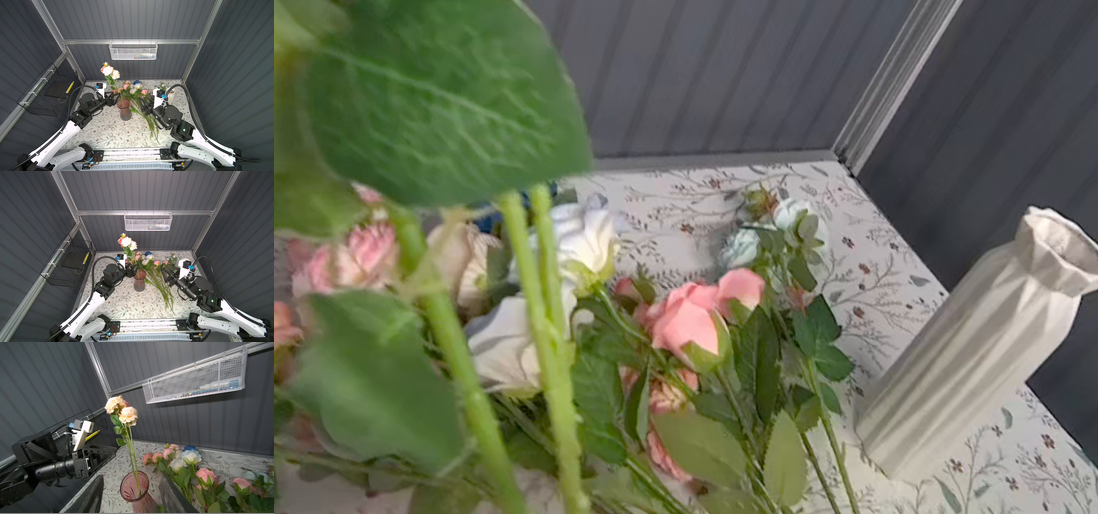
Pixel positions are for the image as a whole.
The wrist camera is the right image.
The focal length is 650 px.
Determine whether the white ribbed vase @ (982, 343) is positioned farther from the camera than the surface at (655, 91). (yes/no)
No.
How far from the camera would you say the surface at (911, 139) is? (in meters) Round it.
Approx. 0.87 m.
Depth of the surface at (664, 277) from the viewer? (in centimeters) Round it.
Approx. 62 cm.
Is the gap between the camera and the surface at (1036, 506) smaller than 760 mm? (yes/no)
Yes.
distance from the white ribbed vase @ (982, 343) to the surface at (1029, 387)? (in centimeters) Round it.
Approx. 31 cm.
